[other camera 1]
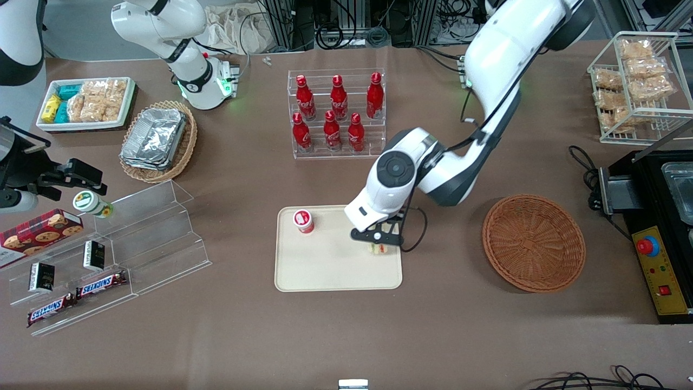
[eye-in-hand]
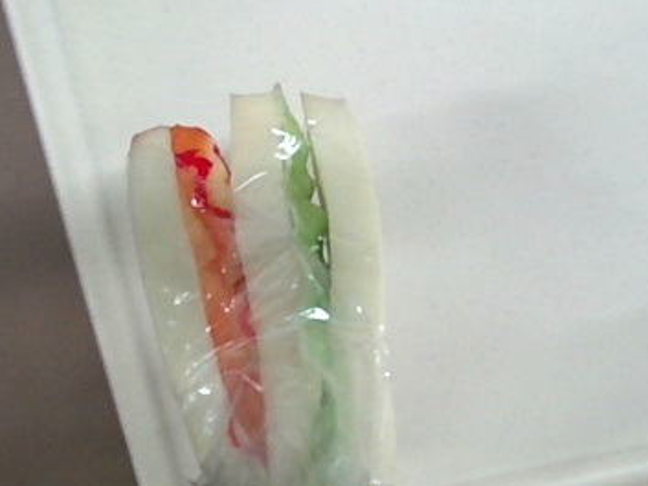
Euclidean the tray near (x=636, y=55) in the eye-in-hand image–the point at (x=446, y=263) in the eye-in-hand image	10.6cm.
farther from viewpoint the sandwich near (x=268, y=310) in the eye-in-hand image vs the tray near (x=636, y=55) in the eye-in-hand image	The tray.
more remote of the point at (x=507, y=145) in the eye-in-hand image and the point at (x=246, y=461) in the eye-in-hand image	The point at (x=507, y=145) in the eye-in-hand image.
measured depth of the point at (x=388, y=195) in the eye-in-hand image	26.6cm.
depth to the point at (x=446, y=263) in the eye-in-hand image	27.1cm.
